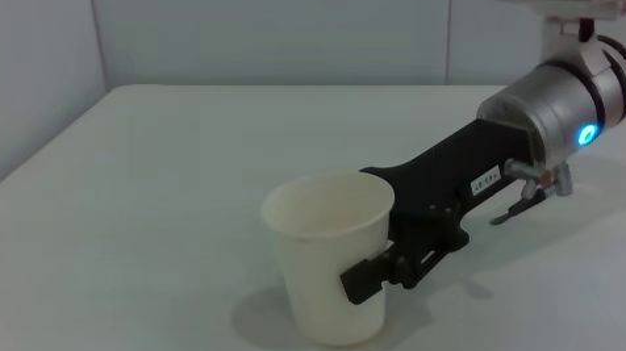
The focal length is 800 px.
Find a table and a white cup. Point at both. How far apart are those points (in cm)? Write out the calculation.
Table: at (20, 333), depth ≈ 49.5 cm
White cup: at (333, 257), depth ≈ 42.9 cm
Gap across the image ≈ 19.1 cm
Depth gap = 49.5 - 42.9 = 6.6 cm
Distance = √(gap across the image² + depth gap²) = √(19.1² + 6.6²) = 20.2 cm
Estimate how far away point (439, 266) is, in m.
0.54
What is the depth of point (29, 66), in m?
0.76
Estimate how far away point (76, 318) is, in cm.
50.6
